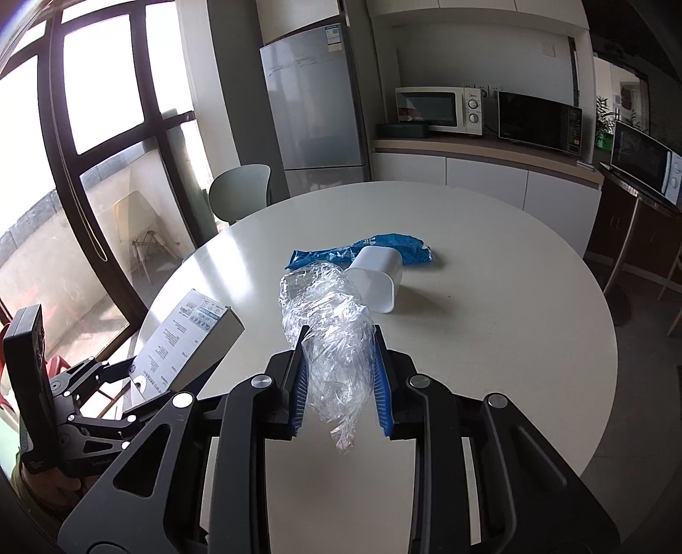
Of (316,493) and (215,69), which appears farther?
(215,69)

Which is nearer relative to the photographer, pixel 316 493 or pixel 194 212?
pixel 316 493

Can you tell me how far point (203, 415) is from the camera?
6.6 centimetres

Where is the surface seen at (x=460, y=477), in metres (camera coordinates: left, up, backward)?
(-0.027, -0.047, -0.040)

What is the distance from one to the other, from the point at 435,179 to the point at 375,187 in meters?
0.642

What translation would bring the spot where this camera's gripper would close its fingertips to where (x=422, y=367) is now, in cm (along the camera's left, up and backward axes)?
(-7.9, -5.9, -10.7)

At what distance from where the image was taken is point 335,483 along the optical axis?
15.6cm

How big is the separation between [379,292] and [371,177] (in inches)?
45.69

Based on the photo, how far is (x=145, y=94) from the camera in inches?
40.13

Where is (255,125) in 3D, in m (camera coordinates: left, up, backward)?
(0.497, 0.843, -1.328)

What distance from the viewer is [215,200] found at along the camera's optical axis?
117.9 cm

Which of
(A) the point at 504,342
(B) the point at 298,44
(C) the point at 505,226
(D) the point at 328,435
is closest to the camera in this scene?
(D) the point at 328,435

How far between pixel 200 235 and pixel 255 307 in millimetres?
1684

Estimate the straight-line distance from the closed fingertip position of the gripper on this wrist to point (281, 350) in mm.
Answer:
174

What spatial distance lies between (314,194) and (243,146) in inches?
38.13

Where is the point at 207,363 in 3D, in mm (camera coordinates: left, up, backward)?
(114, -81, -196)

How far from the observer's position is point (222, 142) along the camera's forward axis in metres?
1.350

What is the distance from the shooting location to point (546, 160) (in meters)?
0.772

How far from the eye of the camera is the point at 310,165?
1.337 meters

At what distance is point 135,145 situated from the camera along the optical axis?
3.727 ft

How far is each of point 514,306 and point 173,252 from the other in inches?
92.88

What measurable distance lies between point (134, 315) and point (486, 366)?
1.939 metres

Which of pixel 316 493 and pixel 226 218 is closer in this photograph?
pixel 316 493

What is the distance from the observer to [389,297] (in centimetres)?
29.0

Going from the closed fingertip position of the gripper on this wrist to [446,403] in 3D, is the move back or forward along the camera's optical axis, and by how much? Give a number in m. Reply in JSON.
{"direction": "back", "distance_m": 0.063}

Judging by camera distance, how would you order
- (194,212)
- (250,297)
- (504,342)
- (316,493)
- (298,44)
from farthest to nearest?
(194,212)
(298,44)
(250,297)
(504,342)
(316,493)

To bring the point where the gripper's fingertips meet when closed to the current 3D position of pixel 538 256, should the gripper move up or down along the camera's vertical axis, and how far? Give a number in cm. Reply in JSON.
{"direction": "up", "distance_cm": 5.7}
